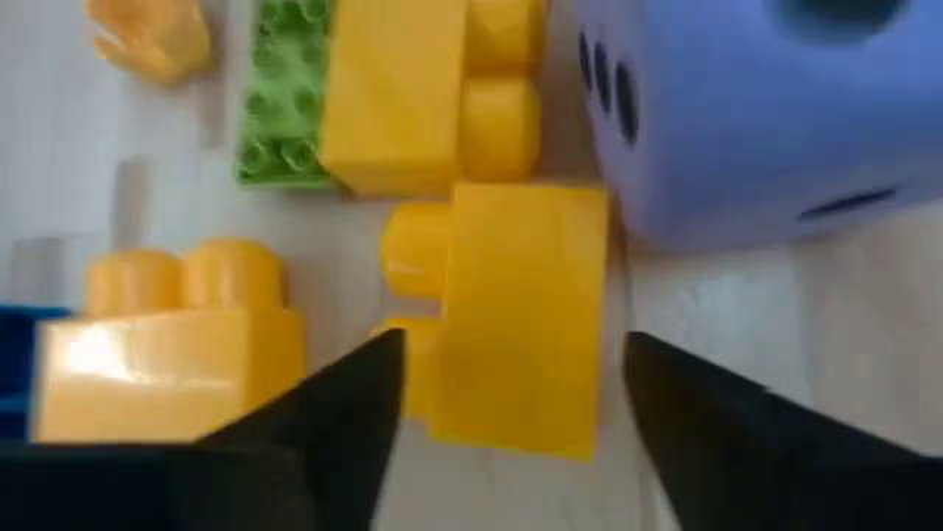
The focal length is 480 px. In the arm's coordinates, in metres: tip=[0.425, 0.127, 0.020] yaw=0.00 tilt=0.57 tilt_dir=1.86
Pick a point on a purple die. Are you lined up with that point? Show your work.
Purple die: pixel (768, 118)
Spot straight below the gripper: (518, 348)
Offset right in the image ≈ 0.040 m
Offset up in the image ≈ 0.031 m
Image right, in the arm's axes = (cos(yaw), sin(yaw)) = (cos(0.00), sin(0.00)) = (1.000, 0.000)
Image up, in the arm's axes = (-sin(yaw), cos(yaw)) = (0.000, 1.000)
Move = offset right · image right + offset up · image up = 0.040 · (1.000, 0.000) + 0.031 · (0.000, 1.000) = (0.040, 0.031) m
New position = tip + move = (0.425, 0.127) + (0.040, 0.031) = (0.465, 0.158) m
Length of the move = √(0.040² + 0.031²) = 0.051 m
Lined up (within 0.02 m)? 0.051 ≥ 0.02, so no
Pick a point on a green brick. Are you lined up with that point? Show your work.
Green brick: pixel (280, 111)
Spot straight below the gripper: (518, 348)
Offset right in the image ≈ -0.072 m
Offset up in the image ≈ 0.071 m
Image right, in the arm's axes = (cos(yaw), sin(yaw)) = (cos(0.00), sin(0.00)) = (1.000, 0.000)
Image up, in the arm's axes = (-sin(yaw), cos(yaw)) = (0.000, 1.000)
Move = offset right · image right + offset up · image up = -0.072 · (1.000, 0.000) + 0.071 · (0.000, 1.000) = (-0.072, 0.071) m
New position = tip + move = (0.425, 0.127) + (-0.072, 0.071) = (0.353, 0.198) m
Length of the move = √((-0.072)² + 0.071²) = 0.101 m
Lined up (within 0.02 m)? 0.101 ≥ 0.02, so no
